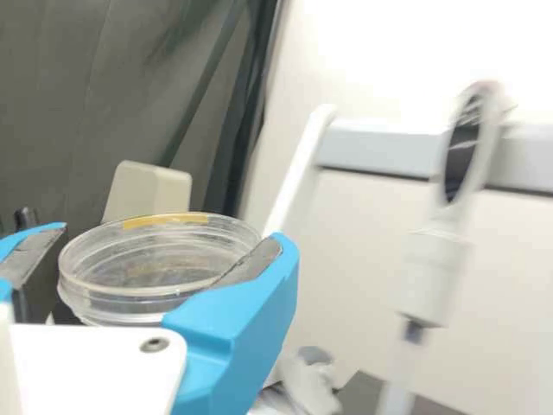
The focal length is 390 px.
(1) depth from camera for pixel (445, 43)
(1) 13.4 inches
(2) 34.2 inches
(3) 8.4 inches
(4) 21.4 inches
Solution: 2
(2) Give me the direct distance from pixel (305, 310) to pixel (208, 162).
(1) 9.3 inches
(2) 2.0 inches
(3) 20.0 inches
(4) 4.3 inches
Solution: 3
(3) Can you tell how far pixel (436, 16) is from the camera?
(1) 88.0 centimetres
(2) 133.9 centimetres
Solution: 1
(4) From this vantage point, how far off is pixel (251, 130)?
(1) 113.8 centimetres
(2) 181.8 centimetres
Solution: 1
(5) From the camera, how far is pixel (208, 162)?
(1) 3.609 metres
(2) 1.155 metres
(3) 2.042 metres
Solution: 2
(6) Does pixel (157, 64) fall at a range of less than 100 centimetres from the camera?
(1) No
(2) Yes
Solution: 2
